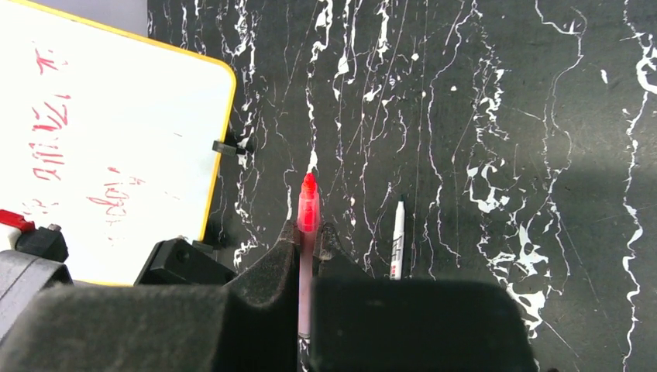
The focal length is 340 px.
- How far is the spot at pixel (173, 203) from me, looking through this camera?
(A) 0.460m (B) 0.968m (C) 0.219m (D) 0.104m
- (A) 0.460m
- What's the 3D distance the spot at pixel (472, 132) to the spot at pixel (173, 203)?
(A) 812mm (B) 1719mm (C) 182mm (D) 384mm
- (D) 384mm
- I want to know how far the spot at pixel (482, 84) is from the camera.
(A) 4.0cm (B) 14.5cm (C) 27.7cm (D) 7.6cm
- (C) 27.7cm
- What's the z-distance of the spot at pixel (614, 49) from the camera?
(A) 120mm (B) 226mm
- (B) 226mm
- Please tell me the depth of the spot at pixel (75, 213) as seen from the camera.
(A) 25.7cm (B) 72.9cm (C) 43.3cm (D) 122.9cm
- (C) 43.3cm
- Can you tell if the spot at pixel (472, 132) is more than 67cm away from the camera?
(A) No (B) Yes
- (A) No
